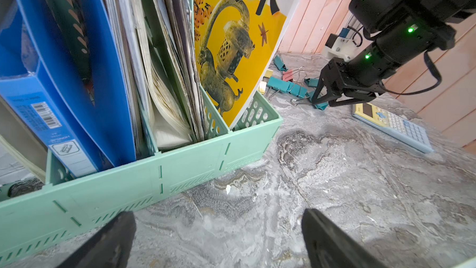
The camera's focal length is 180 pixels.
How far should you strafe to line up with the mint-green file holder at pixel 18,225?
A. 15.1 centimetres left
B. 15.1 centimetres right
A
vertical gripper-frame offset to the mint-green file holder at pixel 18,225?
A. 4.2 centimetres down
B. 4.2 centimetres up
A
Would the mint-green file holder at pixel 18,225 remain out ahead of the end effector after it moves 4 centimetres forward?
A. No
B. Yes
A
